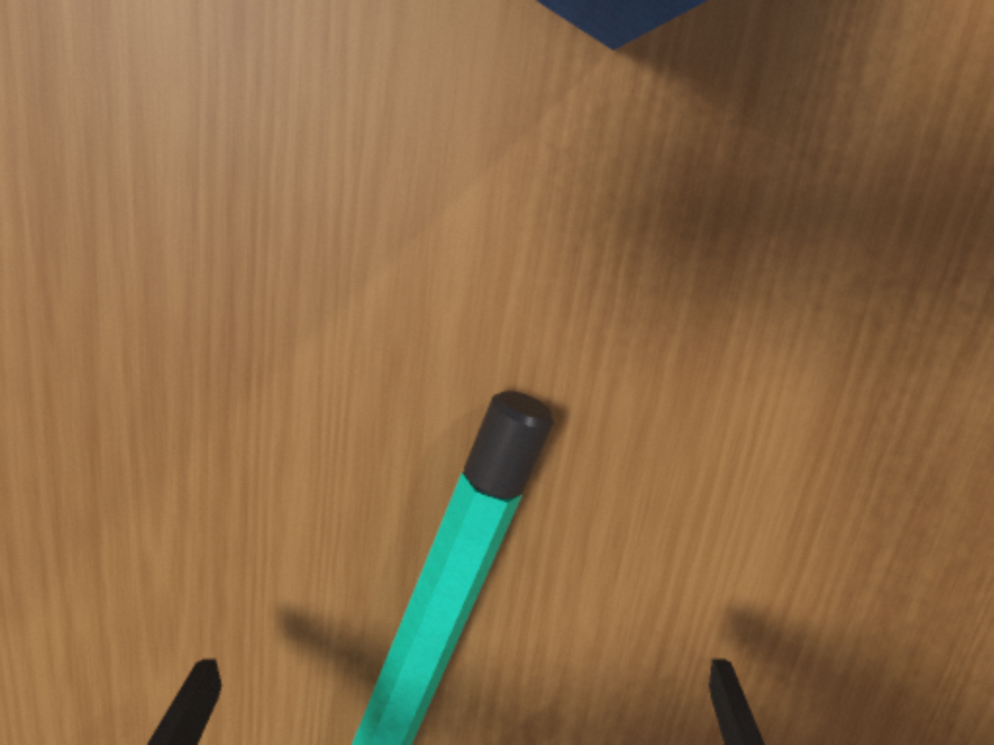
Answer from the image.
how about the surface at (171, 672), up or down from the tool axis in the gripper cam?
Answer: Down
How far sideways, vertically and forward or back is the pencil from the tool tip, in m?
Answer: 0.001 meters to the left, 0.015 meters up and 0.007 meters forward
For the fingertips, which is closer: the surface at (971, 282) or the surface at (614, 610)?
Answer: The surface at (614, 610)
How far is the surface at (171, 672) laterally from where the fingertips are, in m?
Answer: 0.056 meters to the left
How far must the end effector move forward until its tips are level with the surface at (171, 672), in m?
Answer: 0.016 meters
